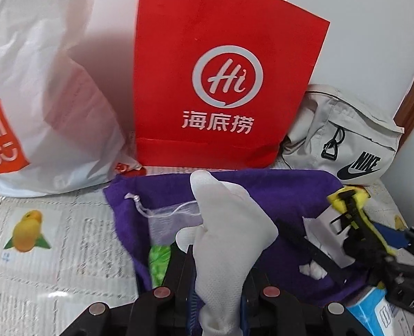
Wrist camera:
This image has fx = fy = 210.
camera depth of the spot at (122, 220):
21.4 centimeters.
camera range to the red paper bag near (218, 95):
25.9 centimeters.
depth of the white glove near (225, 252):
9.8 centimeters.
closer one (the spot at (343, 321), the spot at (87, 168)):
The spot at (343, 321).
